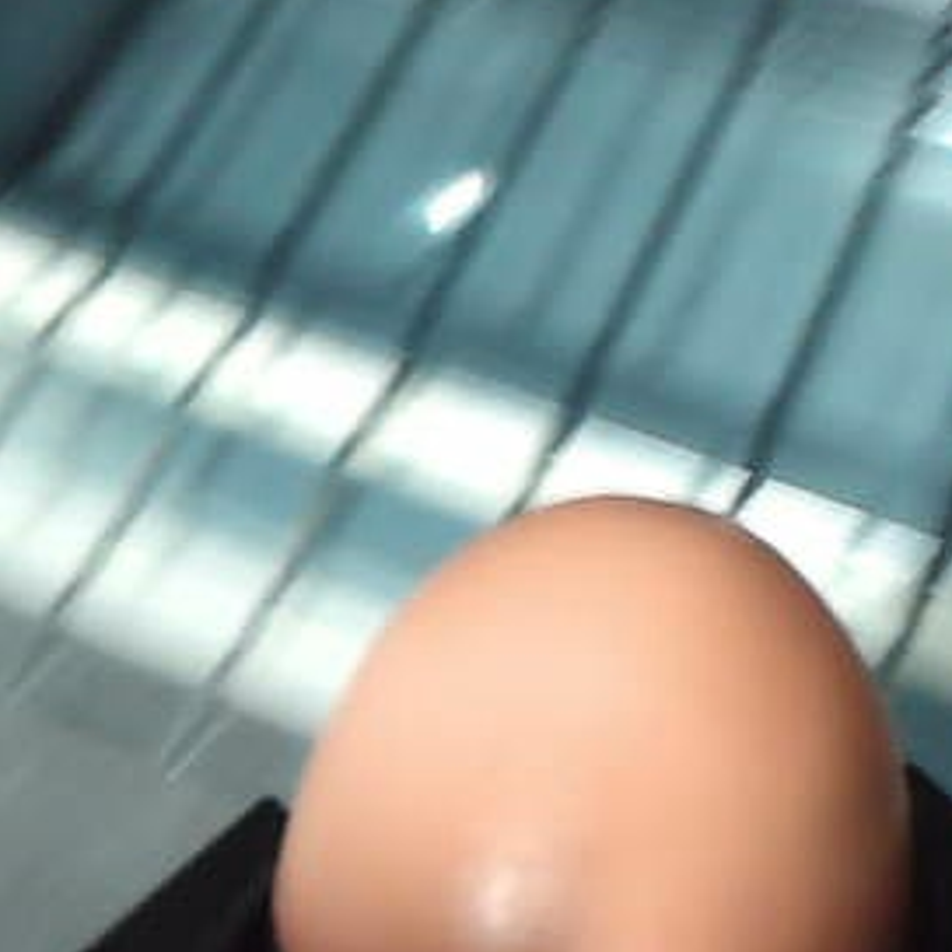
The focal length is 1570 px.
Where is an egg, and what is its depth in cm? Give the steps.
Location: (596, 859)
Endpoints: (274, 899), (904, 899)
Span in the image = 904 - 274 = 630 px
Physical span ~ 3.9 cm
Distance from the camera = focal length * physical span / span in the image = 1570 * 3.9 / 630 = 9.7 cm
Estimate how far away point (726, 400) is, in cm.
24.1
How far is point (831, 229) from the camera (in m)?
0.249
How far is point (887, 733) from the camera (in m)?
0.105
